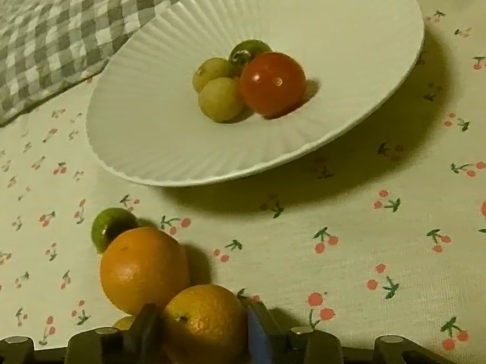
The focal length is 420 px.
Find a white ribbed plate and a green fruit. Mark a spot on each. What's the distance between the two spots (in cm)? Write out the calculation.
White ribbed plate: at (349, 22), depth ~ 22.2 cm
Green fruit: at (110, 222), depth ~ 20.5 cm
Gap across the image ~ 18.1 cm
Depth gap = 22.2 - 20.5 = 1.7 cm
Total distance = sqrt(gap across the image**2 + depth gap**2) = sqrt(18.1**2 + 1.7**2) = 18.2 cm
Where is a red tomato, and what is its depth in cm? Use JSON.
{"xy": [273, 80], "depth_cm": 20.5}
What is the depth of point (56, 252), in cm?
25.3
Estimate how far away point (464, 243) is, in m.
0.142
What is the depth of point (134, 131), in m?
0.238
